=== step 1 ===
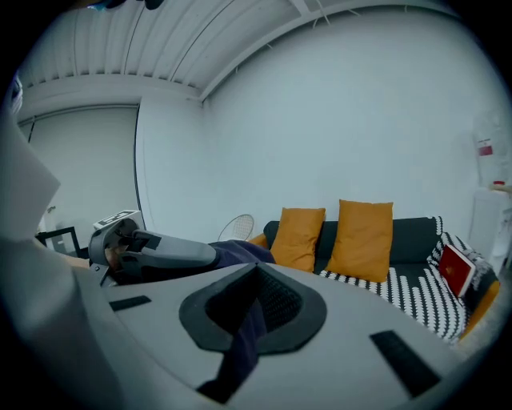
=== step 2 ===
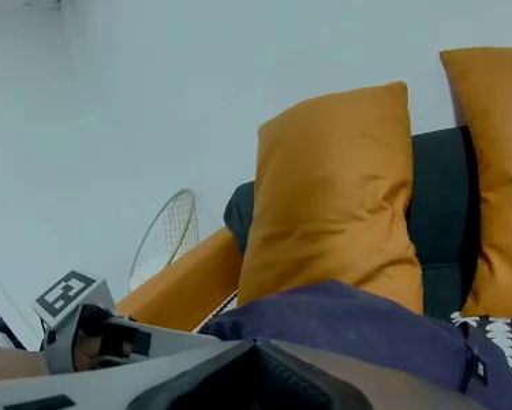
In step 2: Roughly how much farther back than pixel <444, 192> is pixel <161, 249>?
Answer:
From the camera, pixel <161, 249> is more distant than pixel <444, 192> by 71.5 centimetres.
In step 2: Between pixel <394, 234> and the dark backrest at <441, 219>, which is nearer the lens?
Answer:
Between pixel <394, 234> and the dark backrest at <441, 219>, the nearer to the camera turns out to be pixel <394, 234>.
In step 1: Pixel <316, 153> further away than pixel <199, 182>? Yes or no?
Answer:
no
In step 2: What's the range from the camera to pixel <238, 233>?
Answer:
Relative to the camera, pixel <238, 233> sits at a depth of 69.4 centimetres.
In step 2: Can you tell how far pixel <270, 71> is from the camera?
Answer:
The depth of pixel <270, 71> is 56.5 centimetres.
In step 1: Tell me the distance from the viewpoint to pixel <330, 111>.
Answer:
Pixel <330, 111> is at a depth of 74.4 centimetres.
